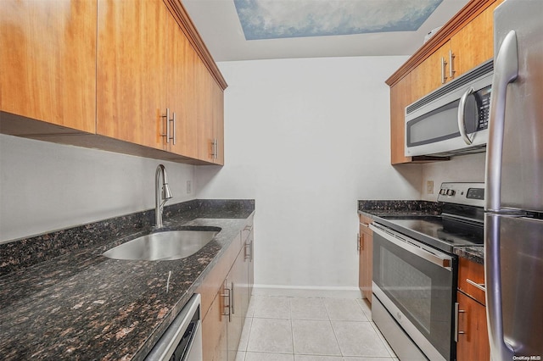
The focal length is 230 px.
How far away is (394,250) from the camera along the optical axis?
1.56 meters

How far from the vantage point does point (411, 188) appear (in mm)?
2410

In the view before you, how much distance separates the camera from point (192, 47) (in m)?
1.54

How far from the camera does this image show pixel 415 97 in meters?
1.96

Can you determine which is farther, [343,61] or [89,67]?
[343,61]

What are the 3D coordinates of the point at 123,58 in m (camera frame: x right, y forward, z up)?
(-0.55, 0.86, 0.46)

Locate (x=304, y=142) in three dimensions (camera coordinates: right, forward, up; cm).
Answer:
(35, 245, 40)

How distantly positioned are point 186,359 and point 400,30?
259 cm

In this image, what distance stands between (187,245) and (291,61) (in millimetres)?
2078

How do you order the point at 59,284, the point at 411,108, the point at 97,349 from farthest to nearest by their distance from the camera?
the point at 411,108 → the point at 59,284 → the point at 97,349

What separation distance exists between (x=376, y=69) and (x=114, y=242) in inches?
106

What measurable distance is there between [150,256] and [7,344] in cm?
97

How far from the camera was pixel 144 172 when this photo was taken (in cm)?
160

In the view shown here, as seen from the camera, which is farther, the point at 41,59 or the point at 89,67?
the point at 89,67

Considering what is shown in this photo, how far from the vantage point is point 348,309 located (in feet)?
7.12

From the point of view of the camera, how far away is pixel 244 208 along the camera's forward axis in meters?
2.48

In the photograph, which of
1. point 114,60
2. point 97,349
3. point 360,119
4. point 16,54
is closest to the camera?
point 97,349

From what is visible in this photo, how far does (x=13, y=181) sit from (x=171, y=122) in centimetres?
64

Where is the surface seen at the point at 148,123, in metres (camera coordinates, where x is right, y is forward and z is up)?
(-0.56, 1.05, 0.26)

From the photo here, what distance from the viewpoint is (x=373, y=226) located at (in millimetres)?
1910

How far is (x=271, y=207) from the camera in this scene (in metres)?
2.48

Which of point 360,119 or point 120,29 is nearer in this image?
point 120,29

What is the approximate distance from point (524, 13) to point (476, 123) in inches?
30.5
